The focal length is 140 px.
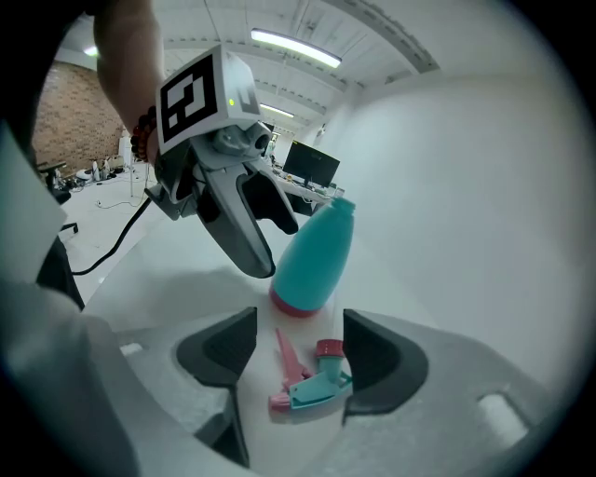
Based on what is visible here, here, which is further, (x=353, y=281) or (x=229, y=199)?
(x=353, y=281)

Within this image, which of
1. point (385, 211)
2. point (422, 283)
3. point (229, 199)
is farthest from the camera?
point (385, 211)

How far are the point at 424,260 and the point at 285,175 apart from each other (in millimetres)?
1518

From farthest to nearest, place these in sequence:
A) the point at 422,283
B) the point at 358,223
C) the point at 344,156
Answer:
the point at 344,156 → the point at 358,223 → the point at 422,283

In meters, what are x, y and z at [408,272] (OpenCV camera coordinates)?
(0.806, 0.260, 0.875)

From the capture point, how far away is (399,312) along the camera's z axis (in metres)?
0.243

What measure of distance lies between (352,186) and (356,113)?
138.7 centimetres

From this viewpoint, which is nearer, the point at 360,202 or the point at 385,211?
the point at 385,211

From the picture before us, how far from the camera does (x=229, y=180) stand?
0.384ft

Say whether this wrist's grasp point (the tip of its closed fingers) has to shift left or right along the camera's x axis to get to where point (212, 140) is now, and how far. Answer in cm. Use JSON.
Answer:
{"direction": "left", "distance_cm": 7.8}

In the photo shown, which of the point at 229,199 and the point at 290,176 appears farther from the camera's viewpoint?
the point at 290,176

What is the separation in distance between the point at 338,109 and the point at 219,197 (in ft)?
9.564

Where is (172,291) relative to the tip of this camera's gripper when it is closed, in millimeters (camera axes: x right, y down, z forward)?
(-138, 9, 17)

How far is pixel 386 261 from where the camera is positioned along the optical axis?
42.41 inches

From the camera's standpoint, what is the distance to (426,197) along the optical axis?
2.698 feet

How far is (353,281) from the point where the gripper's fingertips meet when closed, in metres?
0.221

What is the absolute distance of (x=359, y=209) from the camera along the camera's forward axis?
1483 millimetres

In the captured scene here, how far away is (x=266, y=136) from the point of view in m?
0.136

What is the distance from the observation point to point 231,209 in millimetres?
113

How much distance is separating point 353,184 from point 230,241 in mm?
1821

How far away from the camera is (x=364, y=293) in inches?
10.25

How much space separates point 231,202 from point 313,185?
5.255ft

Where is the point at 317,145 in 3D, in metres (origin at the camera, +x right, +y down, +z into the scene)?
(0.347, -1.792, 2.461)

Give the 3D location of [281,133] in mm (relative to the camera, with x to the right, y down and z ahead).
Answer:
(-703, -4135, 4851)

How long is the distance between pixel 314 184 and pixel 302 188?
0.819 feet

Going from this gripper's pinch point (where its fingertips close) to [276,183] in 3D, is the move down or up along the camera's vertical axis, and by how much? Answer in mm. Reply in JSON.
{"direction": "up", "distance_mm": 121}

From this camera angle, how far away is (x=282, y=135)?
15.946 ft
